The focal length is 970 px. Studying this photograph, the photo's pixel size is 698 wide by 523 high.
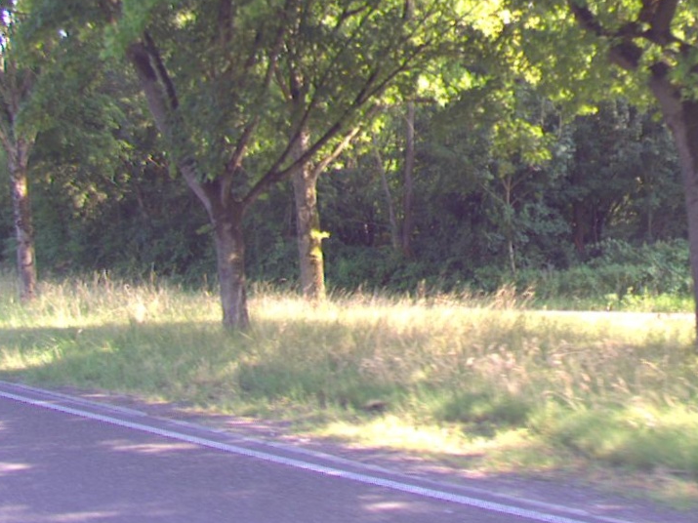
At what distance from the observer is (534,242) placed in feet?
103

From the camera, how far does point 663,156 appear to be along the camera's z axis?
1149 inches

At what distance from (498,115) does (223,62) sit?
473 centimetres

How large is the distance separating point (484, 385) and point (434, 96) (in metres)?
16.1

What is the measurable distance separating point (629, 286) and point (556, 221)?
527 cm

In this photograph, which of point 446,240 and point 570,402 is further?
point 446,240

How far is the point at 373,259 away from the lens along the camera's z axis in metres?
37.4

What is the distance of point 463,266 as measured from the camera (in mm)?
31158

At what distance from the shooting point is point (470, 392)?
973 cm

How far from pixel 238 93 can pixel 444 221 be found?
56.3 feet

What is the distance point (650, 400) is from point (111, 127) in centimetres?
2954

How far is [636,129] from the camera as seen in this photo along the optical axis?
28.8 metres

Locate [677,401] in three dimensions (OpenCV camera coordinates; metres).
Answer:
(3.11, 1.29, 8.88)

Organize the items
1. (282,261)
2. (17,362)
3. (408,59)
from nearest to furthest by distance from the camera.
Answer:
(17,362)
(408,59)
(282,261)

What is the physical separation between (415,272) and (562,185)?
18.6ft

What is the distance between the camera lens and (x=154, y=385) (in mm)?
12533

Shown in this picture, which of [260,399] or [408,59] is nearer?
[260,399]

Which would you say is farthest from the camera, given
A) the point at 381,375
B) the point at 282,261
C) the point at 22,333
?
the point at 282,261

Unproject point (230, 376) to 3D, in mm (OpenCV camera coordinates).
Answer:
(-1390, 1355, 12186)

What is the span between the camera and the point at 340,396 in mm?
10345

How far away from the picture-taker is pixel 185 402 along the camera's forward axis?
11089mm

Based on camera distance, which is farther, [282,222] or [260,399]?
[282,222]

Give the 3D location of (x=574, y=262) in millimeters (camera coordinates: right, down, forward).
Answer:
(7308, 61, 30822)
